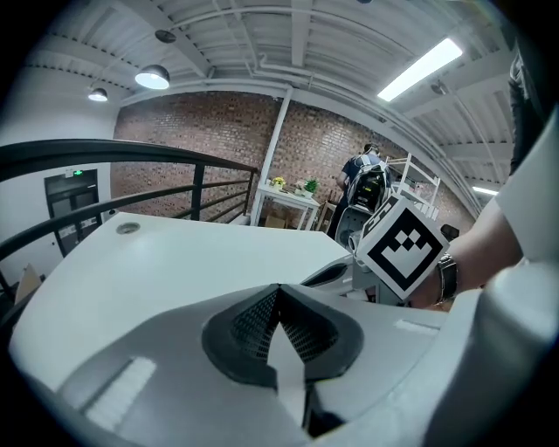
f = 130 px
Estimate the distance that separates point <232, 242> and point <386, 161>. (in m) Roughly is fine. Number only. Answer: 3.1
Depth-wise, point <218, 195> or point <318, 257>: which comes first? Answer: point <318, 257>
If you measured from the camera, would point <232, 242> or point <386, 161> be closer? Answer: point <232, 242>
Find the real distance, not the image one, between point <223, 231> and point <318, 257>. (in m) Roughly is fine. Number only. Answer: 0.3
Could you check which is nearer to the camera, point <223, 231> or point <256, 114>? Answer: point <223, 231>
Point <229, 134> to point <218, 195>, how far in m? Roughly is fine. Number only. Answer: 1.2
